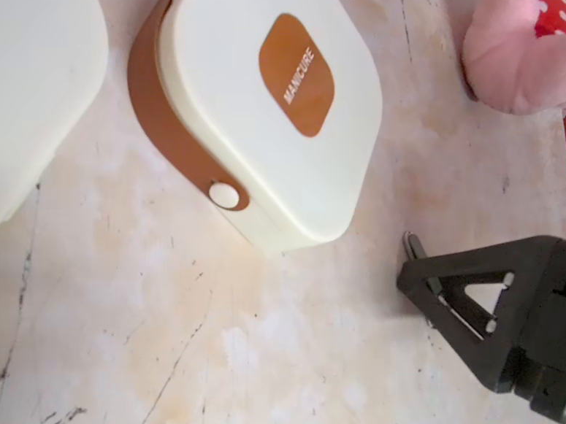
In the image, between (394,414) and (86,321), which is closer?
(86,321)

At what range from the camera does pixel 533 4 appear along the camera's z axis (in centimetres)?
37.7

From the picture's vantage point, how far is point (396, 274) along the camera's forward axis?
293 millimetres

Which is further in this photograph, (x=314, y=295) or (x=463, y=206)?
(x=463, y=206)

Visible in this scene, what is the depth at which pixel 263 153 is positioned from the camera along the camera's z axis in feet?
0.591

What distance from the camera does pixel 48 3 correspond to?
12.6 centimetres

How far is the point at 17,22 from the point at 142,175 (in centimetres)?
6.4

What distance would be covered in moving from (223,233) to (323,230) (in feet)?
0.127

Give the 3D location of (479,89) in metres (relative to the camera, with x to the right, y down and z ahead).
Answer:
(0.138, -0.080, 0.413)

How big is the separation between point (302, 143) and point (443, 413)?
0.645 ft

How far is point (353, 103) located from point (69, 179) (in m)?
0.132

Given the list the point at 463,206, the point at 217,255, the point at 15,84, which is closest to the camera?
the point at 15,84

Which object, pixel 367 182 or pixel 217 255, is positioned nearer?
pixel 217 255

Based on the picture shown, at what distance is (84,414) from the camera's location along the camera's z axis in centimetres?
13.5

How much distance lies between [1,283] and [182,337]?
6.6 centimetres

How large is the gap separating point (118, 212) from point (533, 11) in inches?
12.86

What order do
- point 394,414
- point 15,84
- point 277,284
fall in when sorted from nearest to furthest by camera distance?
point 15,84 < point 277,284 < point 394,414

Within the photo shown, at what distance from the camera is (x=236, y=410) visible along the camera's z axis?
7.15 inches

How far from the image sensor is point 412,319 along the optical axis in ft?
0.975

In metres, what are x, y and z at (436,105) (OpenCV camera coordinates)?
(0.098, -0.064, 0.373)

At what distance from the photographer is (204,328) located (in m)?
0.178

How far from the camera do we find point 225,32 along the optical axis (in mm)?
178

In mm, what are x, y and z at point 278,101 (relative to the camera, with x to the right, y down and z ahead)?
(-4, -37, 193)
